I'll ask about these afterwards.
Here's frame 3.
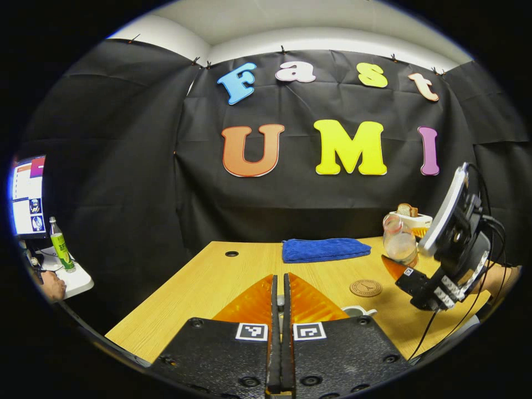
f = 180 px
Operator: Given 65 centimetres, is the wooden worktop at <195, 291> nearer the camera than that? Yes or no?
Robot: yes
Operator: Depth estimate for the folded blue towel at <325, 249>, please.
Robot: I'd say 58.9 centimetres.
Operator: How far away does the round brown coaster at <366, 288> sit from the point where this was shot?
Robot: Roughly 35.5 centimetres.
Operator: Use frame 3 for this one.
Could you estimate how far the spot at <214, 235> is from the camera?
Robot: Its depth is about 86.3 centimetres.
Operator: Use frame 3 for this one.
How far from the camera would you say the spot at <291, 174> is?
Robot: I'd say 77.3 centimetres.
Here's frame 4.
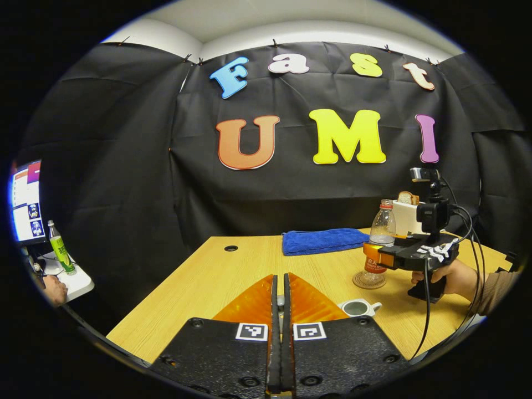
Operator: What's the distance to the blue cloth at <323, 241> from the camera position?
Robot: About 57.9 centimetres from the camera.
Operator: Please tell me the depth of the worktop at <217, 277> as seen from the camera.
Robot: Depth: 44.0 centimetres.
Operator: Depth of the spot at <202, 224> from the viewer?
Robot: Somewhere near 84.9 centimetres.
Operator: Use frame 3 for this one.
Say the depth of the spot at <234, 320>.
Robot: The camera is 7.7 centimetres from the spot at <234, 320>.
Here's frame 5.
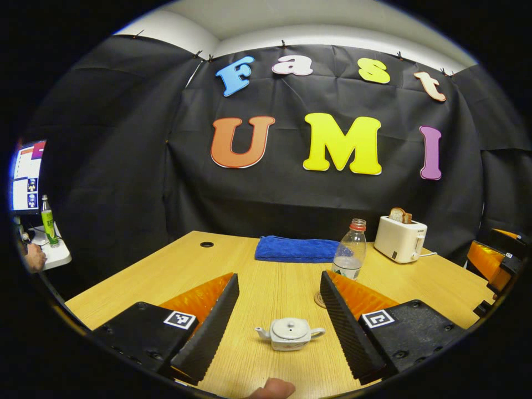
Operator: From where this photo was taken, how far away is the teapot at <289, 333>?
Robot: 15.9 centimetres.
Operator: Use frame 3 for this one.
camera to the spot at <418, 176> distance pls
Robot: 62.3 centimetres from the camera.
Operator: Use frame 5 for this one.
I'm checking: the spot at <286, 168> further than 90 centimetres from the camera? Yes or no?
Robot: no
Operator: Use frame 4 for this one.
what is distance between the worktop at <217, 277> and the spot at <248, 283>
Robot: Roughly 9.5 centimetres.
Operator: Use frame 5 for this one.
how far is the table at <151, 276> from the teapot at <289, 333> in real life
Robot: 39.4 centimetres
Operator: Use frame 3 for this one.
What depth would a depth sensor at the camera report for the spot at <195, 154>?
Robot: Depth: 82.9 centimetres.
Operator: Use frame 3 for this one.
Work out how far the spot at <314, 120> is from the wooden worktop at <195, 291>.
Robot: I'd say 89.4 centimetres.
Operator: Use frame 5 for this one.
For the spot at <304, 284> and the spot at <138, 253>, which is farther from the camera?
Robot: The spot at <138, 253> is further.
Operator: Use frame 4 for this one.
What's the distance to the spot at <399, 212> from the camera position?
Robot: Looks like 56.6 centimetres.
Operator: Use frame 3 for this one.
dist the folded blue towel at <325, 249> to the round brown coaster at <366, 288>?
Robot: Straight line: 24.6 centimetres.
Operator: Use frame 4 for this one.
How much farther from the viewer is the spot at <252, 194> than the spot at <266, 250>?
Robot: 16.1 centimetres more distance.
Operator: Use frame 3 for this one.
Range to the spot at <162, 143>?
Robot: About 75.4 centimetres from the camera.
